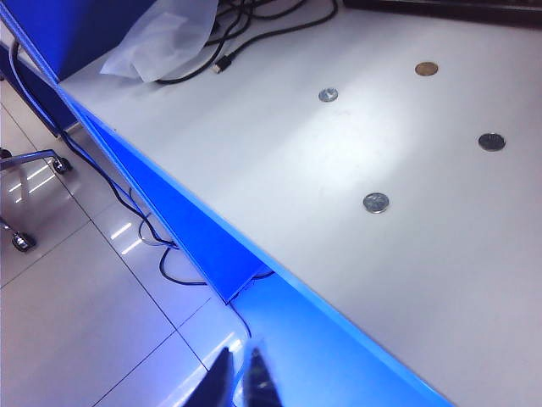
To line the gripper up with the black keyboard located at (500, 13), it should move 21.8 cm to the right and 4.3 cm up.
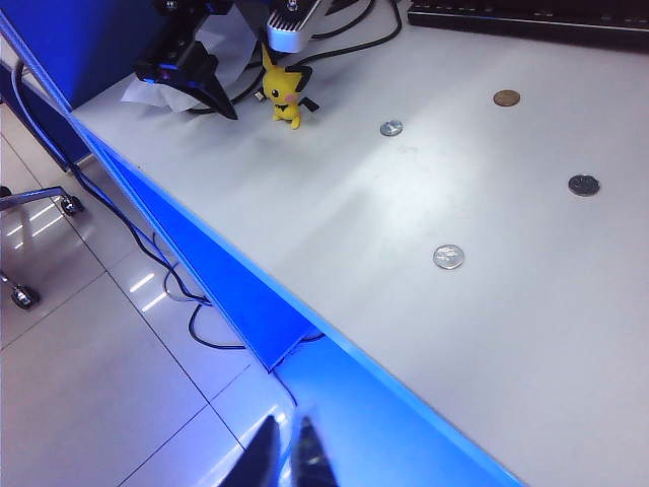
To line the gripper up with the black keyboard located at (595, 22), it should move 21.7 cm to the right and 3.8 cm up.
